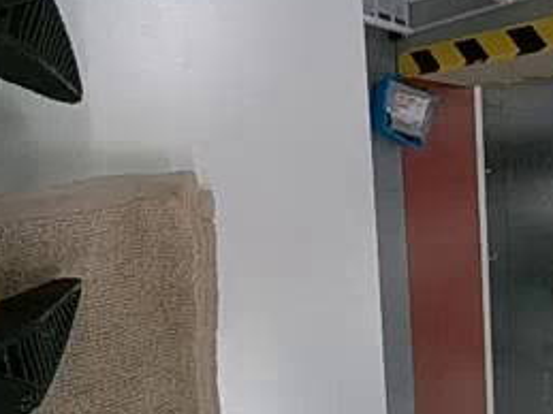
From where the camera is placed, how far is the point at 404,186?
2.05 m

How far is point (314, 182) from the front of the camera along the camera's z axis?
1.060 ft

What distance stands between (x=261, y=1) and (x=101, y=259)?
183 mm

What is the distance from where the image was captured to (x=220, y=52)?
26.1 cm

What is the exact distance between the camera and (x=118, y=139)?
0.721 feet

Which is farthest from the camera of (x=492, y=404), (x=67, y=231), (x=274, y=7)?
(x=492, y=404)

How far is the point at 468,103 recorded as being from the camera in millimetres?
2574

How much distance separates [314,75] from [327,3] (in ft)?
0.18

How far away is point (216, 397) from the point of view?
25.8 cm

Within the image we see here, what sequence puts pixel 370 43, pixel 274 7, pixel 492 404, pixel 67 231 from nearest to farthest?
pixel 67 231 < pixel 274 7 < pixel 370 43 < pixel 492 404

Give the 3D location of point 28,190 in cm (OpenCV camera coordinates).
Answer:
(-10.5, -0.7, 18.9)

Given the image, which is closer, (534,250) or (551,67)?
(551,67)

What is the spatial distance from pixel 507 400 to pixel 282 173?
11.019ft

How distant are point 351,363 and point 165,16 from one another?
277 millimetres

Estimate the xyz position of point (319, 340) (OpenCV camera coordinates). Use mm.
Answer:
(30, 94, 332)

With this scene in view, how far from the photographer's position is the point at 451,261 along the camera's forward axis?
2.41 metres

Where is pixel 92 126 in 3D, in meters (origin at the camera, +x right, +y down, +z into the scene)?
(-0.086, -0.038, 0.211)

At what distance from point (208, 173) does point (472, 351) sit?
2742mm

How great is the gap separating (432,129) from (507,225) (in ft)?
3.86

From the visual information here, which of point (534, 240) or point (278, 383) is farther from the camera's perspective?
point (534, 240)

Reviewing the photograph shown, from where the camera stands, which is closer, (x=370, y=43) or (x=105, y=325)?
(x=105, y=325)

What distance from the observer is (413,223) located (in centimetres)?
210.8

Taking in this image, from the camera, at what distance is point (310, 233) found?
12.64 inches
